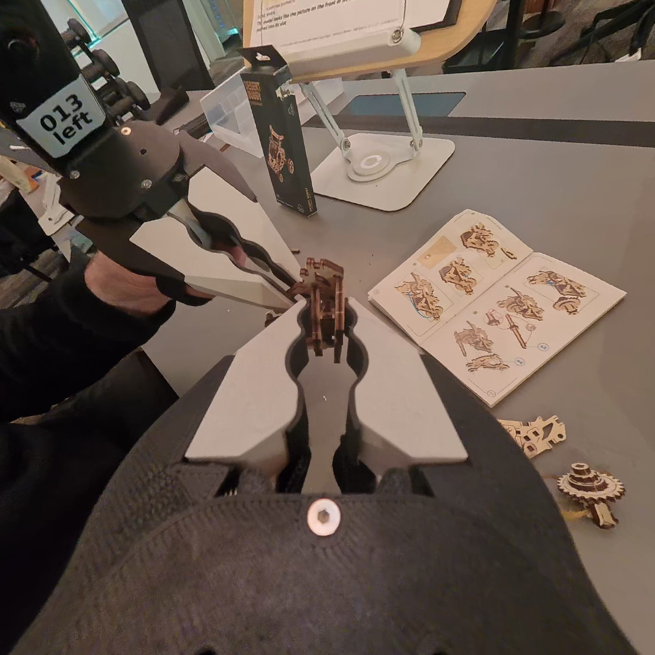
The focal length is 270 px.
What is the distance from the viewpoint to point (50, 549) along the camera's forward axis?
206 mm

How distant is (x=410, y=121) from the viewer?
0.379 metres

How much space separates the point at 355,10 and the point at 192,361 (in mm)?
461

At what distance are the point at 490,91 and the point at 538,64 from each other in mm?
1787

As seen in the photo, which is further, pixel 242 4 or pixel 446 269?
pixel 242 4

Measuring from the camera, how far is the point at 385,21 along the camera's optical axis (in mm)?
280

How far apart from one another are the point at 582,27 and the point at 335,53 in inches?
94.24

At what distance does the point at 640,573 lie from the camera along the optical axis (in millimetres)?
173

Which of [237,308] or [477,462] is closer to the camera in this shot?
[477,462]

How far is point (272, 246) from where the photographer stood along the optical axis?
0.515ft

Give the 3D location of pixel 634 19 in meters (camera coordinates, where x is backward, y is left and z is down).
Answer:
(-1.211, -1.354, -1.358)

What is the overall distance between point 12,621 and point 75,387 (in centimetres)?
18.6

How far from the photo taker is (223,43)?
4179 mm

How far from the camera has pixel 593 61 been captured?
139.0 centimetres

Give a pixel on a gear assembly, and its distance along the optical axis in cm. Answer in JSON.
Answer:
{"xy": [588, 485], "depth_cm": 18.1}

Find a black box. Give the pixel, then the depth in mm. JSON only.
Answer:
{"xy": [280, 142], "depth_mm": 392}

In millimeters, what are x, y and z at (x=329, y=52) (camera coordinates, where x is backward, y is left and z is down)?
(-308, -2, -308)

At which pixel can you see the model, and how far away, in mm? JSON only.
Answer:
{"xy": [324, 283], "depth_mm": 129}

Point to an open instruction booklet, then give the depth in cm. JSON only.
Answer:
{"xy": [496, 305], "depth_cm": 28.1}

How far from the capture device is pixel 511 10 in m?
1.355

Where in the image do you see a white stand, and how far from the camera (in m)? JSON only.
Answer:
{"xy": [382, 170], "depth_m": 0.449}

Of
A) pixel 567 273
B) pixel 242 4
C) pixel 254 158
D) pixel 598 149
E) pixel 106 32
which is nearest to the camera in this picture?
pixel 567 273
